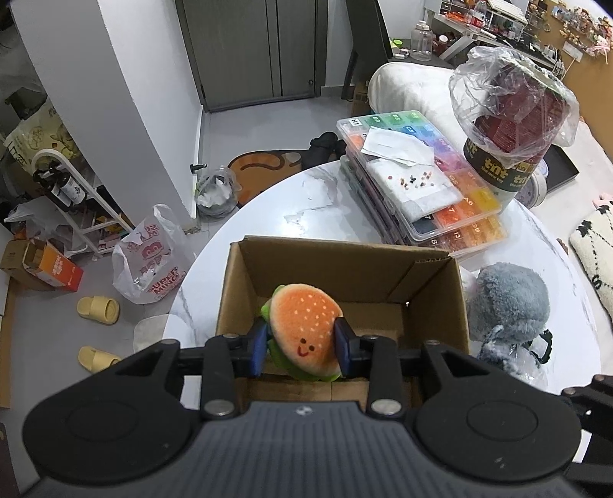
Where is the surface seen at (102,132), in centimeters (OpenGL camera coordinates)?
(-58.8, 36.3, -62.6)

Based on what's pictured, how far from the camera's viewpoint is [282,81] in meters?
1.520

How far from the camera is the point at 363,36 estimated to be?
1.112 m

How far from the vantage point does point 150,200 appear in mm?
926

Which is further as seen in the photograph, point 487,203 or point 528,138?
point 487,203

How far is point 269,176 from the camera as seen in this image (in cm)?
126.6

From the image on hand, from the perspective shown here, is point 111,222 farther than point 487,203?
Yes

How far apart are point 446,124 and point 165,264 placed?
1.053 m

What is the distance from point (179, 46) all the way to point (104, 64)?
81.4 centimetres

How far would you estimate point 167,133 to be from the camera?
88.1cm

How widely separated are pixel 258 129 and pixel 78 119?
41.57 inches

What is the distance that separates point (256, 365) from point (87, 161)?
955mm

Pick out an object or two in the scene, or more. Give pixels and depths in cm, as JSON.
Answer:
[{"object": "plastic-wrapped tnt canister", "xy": [513, 126], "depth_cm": 19.9}, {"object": "open cardboard box", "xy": [345, 264], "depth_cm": 20.4}, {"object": "plush hamburger toy", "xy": [305, 330], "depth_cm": 13.5}, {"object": "grey fluffy plush", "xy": [508, 303], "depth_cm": 19.1}]

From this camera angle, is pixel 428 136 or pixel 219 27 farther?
pixel 219 27

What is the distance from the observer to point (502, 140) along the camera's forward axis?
218mm

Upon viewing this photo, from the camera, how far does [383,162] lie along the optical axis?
0.878 feet

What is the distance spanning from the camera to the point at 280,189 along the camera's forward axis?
0.343m

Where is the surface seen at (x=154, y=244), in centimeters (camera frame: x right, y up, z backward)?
(-52.3, 4.3, -90.9)
